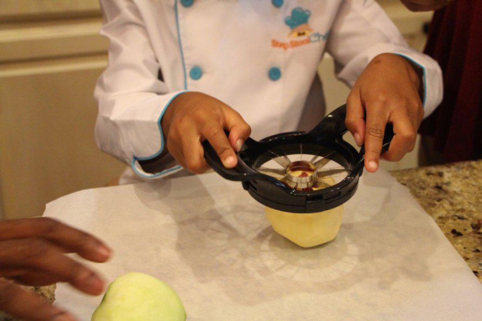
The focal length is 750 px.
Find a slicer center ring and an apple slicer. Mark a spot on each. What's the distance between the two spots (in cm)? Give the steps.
Slicer center ring: pixel (301, 173), depth ≈ 70.4 cm
Apple slicer: pixel (300, 166), depth ≈ 71.0 cm
Difference across the image ≈ 0.7 cm
Depth difference = 71.0 - 70.4 = 0.6 cm
Total distance = √(difference across the image² + depth difference²) = √(0.7² + 0.6²) = 0.9 cm
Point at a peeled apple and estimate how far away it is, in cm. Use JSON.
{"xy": [307, 224], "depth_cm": 71.3}
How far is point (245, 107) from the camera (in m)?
0.95
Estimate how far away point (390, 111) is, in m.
0.74
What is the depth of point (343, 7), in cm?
95.2
